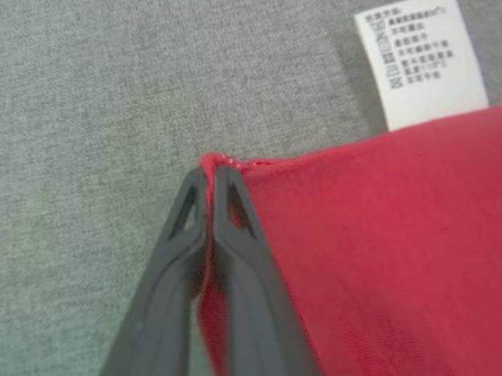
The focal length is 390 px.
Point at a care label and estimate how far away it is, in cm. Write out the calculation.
Position in the image: (422, 59)
Edges: (373, 73), (472, 45)
Size in the image = √((472 − 373)² + (73 − 45)²) = 103 px
Real size ≈ 2.9 cm
Depth = focal length × real size ÷ size in the image = 390 × 2.9 ÷ 103 = 11.0 cm
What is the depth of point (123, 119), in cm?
11.1
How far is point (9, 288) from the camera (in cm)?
10.0
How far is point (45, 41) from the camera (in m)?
0.124
